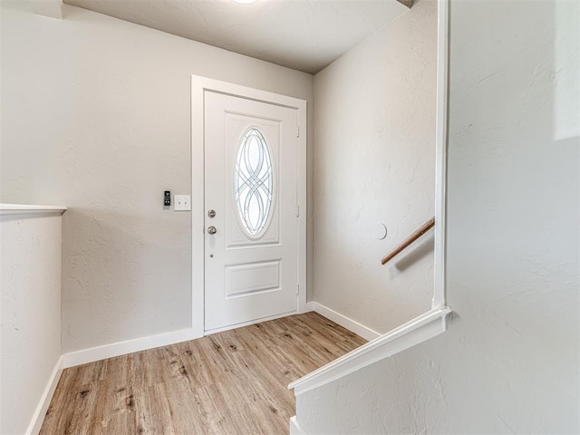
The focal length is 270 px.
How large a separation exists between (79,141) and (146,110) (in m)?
0.50

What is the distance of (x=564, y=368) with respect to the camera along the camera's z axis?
16.5 inches

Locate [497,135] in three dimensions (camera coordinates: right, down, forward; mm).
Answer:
(375, -149, 496)

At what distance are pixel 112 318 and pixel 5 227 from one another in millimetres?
1241

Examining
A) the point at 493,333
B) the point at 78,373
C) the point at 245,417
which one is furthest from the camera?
the point at 78,373

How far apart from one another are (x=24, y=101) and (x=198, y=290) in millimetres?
1728

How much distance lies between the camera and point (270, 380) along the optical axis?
176 centimetres

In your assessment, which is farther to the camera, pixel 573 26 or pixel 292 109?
pixel 292 109

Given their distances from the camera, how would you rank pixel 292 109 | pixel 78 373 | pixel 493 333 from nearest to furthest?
pixel 493 333
pixel 78 373
pixel 292 109

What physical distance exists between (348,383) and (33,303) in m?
1.49

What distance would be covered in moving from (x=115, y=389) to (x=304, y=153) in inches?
92.3

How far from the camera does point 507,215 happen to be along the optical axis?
481mm

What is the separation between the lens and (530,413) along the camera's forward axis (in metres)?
0.45

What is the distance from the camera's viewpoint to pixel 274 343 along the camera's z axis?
7.29ft

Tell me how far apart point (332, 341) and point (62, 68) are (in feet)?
9.16

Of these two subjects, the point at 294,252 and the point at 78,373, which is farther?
the point at 294,252

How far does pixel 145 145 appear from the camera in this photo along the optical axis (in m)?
2.08

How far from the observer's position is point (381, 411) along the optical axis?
2.43ft

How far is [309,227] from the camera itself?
9.34 feet

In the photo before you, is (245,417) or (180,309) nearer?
(245,417)

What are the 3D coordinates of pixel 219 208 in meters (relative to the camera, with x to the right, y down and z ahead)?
(-0.61, -0.07, 2.38)

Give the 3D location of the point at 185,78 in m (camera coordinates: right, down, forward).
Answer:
(-0.84, -1.12, 2.21)

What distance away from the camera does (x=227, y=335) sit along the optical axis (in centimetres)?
234
